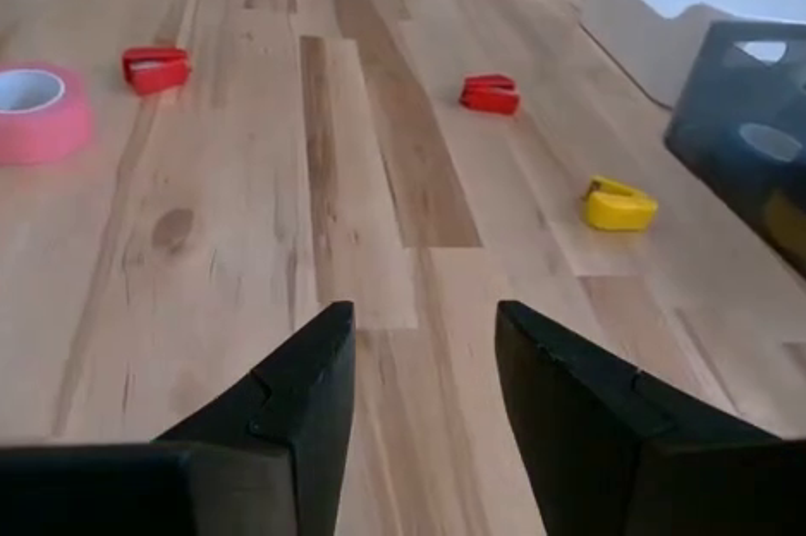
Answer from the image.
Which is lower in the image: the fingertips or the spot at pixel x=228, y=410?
The spot at pixel x=228, y=410.

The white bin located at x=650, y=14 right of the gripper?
Yes.

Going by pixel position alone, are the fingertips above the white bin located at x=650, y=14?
No.

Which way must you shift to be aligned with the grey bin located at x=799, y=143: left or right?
Right.

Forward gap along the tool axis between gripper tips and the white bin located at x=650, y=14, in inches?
15.1 in.

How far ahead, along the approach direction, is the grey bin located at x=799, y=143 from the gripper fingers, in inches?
8.7 in.

